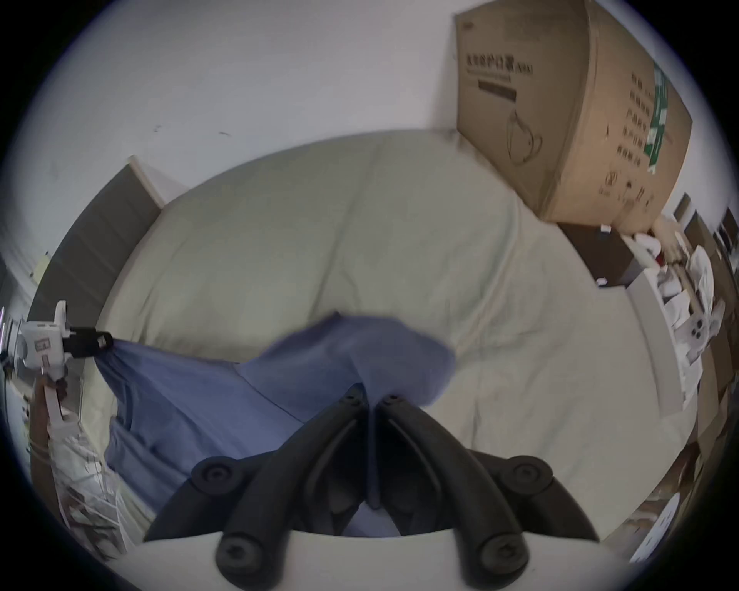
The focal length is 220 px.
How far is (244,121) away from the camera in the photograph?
0.585 meters

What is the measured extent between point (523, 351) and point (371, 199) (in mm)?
363

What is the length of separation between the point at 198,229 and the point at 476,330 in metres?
0.677

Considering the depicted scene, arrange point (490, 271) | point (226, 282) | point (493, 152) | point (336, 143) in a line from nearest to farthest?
point (490, 271) → point (226, 282) → point (493, 152) → point (336, 143)

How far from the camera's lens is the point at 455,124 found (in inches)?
25.30

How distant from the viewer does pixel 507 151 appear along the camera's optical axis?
1.283 ft

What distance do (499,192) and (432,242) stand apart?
0.245 metres

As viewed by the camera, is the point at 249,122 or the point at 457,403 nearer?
the point at 457,403

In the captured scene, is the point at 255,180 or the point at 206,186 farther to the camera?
the point at 206,186

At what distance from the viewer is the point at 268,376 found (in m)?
0.200

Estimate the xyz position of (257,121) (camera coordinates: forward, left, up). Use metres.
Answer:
(0.595, 0.436, 0.681)

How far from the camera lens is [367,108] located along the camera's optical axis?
61.0 cm

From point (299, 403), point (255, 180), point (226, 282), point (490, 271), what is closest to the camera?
point (299, 403)

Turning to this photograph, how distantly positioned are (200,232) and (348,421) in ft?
2.035

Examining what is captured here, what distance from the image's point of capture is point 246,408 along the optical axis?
0.186m

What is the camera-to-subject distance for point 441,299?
267 mm

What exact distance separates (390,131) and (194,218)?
2.417ft

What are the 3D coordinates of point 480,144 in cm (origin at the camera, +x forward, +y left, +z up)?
(50.9, -34.0, 46.3)

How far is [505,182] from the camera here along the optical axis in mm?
412

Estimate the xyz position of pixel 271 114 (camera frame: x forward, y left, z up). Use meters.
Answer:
(0.585, 0.370, 0.690)

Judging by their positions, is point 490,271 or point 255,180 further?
point 255,180

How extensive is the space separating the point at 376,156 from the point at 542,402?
0.634 m

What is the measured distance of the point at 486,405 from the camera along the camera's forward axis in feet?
0.636
